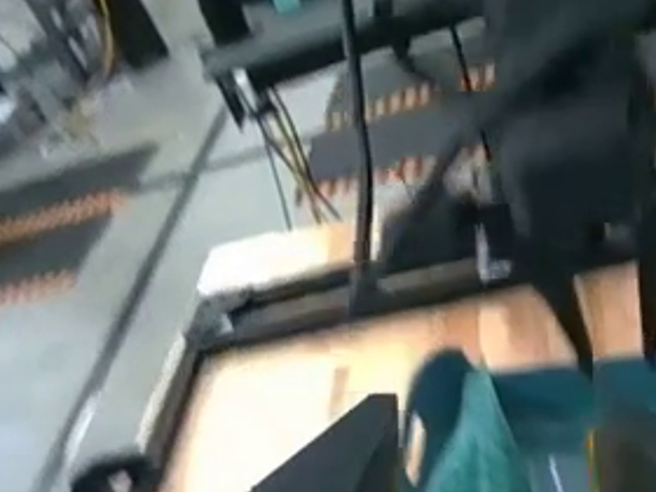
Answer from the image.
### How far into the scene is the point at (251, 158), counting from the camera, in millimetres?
2990 mm

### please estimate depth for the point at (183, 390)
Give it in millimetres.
697 mm

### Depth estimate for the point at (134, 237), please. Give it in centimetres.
286.0 cm

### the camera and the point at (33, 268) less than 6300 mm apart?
Yes

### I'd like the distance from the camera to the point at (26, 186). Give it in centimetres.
366.1 cm

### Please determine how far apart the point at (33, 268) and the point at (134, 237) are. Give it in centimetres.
42.1 cm

